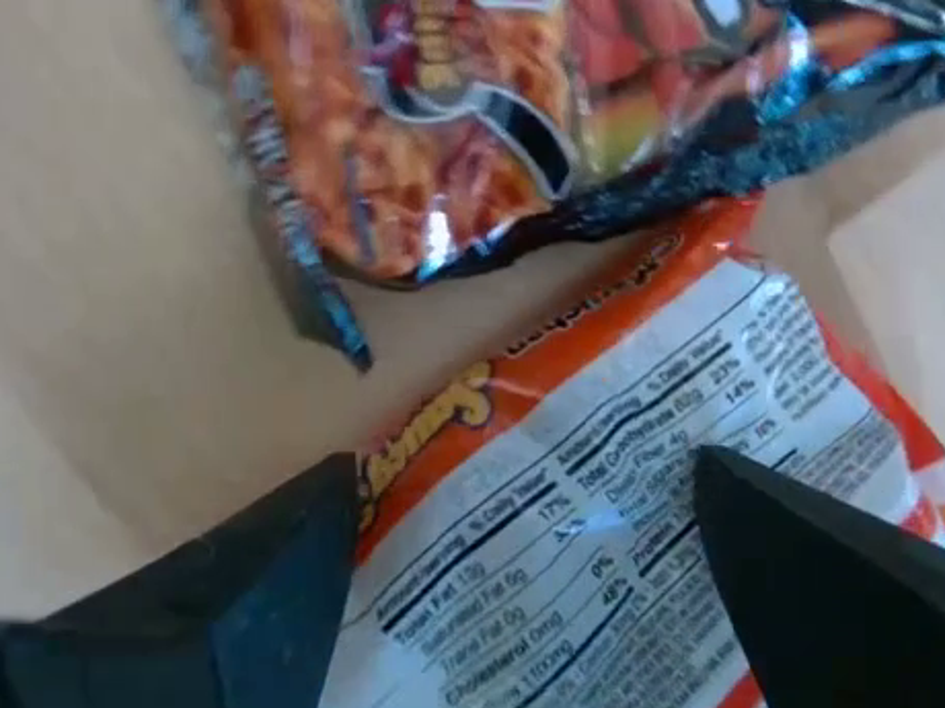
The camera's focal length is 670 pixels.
| offset from gripper axis to the orange-backed packet @ (676, 555) | 0.9 inches right / 0.3 inches down |
